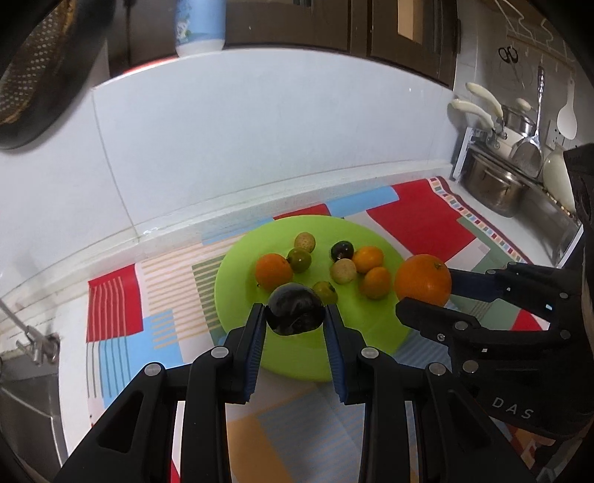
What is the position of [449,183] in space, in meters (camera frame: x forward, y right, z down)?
(0.482, 0.411, -0.180)

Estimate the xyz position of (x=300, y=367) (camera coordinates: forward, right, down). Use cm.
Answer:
(17.3, 0.5, 9.6)

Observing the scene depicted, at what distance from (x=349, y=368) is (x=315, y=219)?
10.01 inches

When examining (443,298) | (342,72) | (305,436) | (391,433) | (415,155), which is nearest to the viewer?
(391,433)

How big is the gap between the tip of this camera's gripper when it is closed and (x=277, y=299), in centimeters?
2.5

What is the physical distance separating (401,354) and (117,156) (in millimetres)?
365

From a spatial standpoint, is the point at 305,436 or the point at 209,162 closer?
the point at 305,436

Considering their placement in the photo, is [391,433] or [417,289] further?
[417,289]

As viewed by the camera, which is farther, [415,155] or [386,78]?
[415,155]

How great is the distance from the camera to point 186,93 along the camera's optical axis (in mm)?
176

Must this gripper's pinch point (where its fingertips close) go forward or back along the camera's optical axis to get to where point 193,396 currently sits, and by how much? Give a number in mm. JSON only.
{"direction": "back", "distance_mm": 76}

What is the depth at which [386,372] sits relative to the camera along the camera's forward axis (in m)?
0.07

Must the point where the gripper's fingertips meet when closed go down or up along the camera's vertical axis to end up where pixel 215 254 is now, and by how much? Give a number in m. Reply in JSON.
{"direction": "up", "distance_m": 0.031}

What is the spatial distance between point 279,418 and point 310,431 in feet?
0.09

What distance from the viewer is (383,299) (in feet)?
0.75

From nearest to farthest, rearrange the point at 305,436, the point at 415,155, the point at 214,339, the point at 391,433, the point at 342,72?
1. the point at 391,433
2. the point at 305,436
3. the point at 214,339
4. the point at 342,72
5. the point at 415,155

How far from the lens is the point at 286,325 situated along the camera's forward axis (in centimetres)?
10.6

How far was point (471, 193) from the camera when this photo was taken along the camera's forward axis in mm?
451

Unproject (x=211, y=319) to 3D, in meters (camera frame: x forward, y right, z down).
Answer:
(0.220, -0.086, 0.071)

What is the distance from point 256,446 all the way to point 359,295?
0.599ft

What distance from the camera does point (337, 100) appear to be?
262 mm

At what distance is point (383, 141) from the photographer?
347mm

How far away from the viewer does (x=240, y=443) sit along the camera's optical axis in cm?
13.3

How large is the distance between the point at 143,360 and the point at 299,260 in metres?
0.20

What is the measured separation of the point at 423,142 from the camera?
39.4 centimetres

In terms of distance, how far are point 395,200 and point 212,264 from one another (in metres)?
0.33

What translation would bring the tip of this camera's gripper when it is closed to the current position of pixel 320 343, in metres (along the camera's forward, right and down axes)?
(0.068, 0.025, 0.049)
